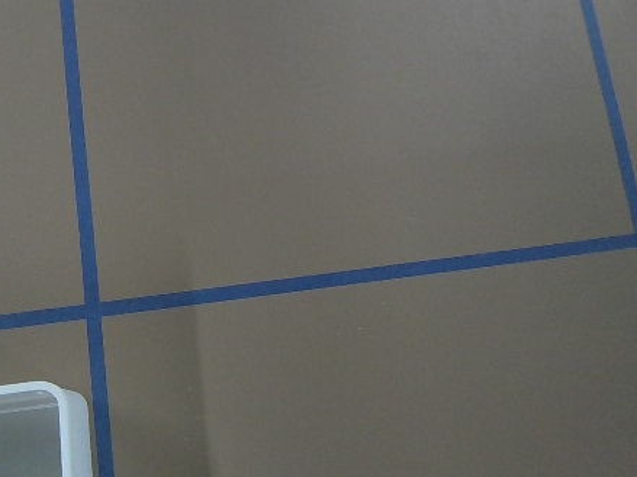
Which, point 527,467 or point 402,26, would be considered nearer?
point 527,467

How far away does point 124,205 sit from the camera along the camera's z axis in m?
0.47

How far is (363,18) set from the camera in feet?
1.69

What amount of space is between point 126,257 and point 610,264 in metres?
0.35

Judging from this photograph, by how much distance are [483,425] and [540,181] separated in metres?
0.18

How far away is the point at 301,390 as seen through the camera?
0.46m

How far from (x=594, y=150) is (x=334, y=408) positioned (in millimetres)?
274

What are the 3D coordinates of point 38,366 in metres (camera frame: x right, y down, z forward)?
(-0.187, 0.086, 0.439)

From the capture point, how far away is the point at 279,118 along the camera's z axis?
0.49 meters

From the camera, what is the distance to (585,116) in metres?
0.53

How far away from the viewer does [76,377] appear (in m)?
0.44

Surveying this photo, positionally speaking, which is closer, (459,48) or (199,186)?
(199,186)

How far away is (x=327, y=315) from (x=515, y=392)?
0.464ft

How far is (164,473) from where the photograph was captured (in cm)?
44.0

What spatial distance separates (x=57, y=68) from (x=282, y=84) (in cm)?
16.4

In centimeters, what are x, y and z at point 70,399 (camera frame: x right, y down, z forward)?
(-13.9, 9.0, 36.9)

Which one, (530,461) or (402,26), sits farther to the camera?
(402,26)

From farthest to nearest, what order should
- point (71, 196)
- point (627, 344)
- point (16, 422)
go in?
point (627, 344) > point (71, 196) > point (16, 422)

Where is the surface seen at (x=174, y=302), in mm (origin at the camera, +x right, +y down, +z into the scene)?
(-99, 44, 460)

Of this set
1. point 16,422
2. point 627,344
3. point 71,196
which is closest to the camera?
point 16,422

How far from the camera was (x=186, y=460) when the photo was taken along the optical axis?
443 mm

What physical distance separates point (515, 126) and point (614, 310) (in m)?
0.15

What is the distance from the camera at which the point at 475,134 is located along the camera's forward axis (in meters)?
0.51
